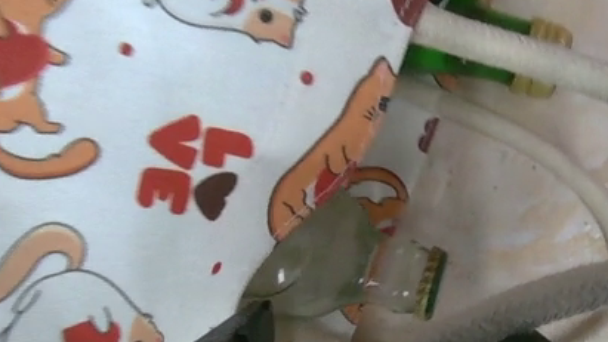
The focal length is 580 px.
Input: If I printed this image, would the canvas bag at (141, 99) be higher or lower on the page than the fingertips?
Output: higher
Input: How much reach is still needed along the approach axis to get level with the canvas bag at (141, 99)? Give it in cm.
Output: 5.0
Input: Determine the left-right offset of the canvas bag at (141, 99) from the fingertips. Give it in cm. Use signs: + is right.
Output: -6.5
